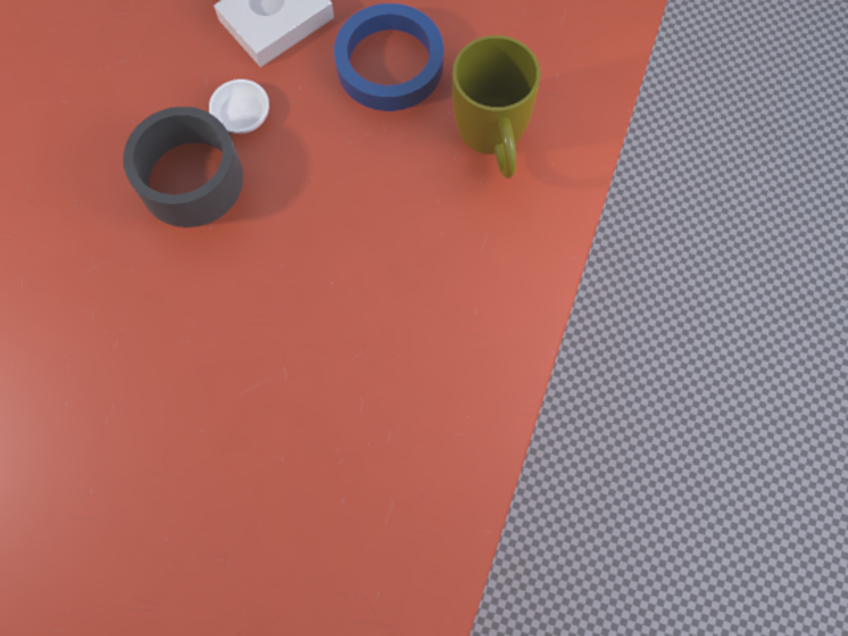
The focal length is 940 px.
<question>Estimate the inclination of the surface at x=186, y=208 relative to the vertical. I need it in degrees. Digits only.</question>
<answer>1</answer>
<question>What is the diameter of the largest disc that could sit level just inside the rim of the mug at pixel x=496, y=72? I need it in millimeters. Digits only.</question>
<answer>67</answer>
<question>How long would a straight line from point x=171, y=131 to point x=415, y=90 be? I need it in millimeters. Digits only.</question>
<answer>219</answer>
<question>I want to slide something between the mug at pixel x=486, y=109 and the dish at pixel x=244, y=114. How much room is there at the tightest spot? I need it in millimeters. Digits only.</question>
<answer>168</answer>
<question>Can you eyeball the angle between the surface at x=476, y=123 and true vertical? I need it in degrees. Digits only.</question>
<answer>2</answer>
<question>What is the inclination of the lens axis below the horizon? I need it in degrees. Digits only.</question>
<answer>71</answer>
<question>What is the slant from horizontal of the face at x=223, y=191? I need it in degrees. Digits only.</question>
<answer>90</answer>
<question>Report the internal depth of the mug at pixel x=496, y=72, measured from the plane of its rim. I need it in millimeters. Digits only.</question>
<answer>81</answer>
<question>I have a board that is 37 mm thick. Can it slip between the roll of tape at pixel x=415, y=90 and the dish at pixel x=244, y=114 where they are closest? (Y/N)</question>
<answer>Y</answer>
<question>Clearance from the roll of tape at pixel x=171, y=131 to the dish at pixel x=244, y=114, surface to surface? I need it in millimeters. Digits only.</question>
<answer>6</answer>
